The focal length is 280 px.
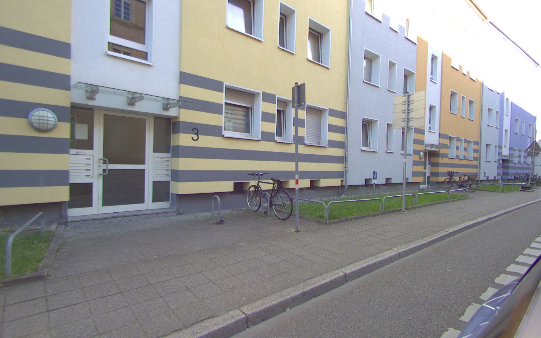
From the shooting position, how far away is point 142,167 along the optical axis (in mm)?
6276

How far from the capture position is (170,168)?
269 inches

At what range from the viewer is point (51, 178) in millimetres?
4947

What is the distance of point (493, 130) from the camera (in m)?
22.2

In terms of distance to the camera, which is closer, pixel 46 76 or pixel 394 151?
pixel 46 76

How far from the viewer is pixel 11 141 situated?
181 inches

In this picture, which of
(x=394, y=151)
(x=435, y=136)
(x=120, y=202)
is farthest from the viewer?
(x=435, y=136)

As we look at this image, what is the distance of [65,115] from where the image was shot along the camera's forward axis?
5.05m

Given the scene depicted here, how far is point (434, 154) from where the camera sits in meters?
16.8

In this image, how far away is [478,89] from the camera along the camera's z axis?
20.2 meters

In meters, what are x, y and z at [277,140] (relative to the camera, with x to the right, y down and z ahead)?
(0.34, -0.74, 8.51)

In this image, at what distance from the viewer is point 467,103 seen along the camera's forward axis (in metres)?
18.9

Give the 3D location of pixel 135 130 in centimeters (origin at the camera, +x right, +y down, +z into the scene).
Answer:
(-368, -96, 787)

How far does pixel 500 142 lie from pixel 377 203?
21.6 metres

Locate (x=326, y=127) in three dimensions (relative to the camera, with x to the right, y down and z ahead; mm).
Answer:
(2196, -1339, 10256)

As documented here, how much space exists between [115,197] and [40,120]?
2.00 metres

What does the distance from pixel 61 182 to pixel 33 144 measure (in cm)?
74

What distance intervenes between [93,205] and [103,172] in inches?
26.8

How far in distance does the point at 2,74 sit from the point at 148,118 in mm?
2506

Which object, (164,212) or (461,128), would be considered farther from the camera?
(461,128)

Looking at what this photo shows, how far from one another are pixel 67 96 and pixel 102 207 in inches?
87.5

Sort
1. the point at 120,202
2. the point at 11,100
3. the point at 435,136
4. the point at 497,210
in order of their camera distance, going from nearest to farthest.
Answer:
the point at 11,100
the point at 120,202
the point at 497,210
the point at 435,136

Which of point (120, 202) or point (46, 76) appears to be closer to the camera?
point (46, 76)
